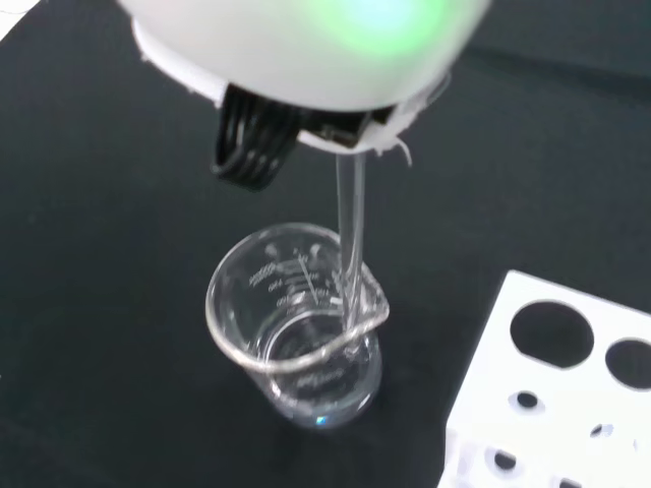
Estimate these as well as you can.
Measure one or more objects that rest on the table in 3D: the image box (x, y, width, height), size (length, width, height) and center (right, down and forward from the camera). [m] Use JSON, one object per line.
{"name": "clear glass beaker", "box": [205, 224, 185, 204], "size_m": [0.065, 0.065, 0.098], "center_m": [-0.008, 0.045, 0.295]}

